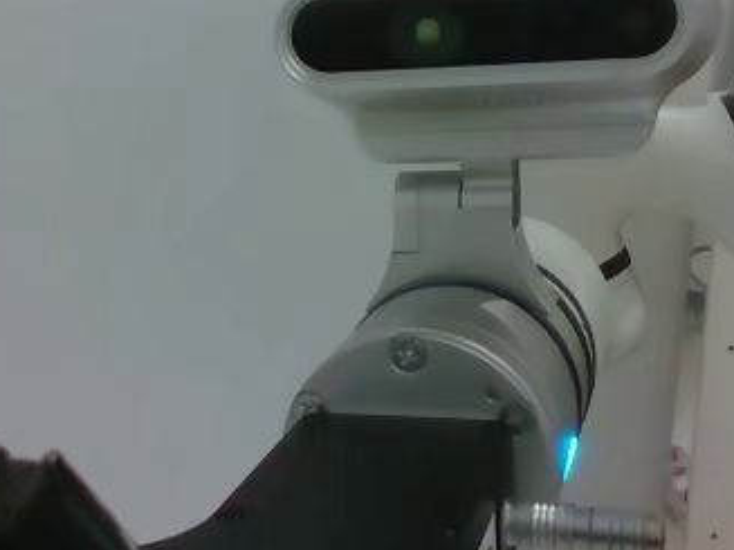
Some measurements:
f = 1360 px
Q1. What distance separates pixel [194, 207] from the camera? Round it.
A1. ~0.73 m

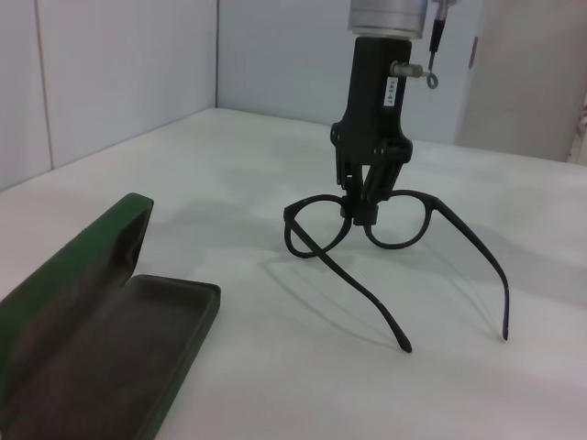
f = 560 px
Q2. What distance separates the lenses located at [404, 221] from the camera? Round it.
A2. ~0.56 m

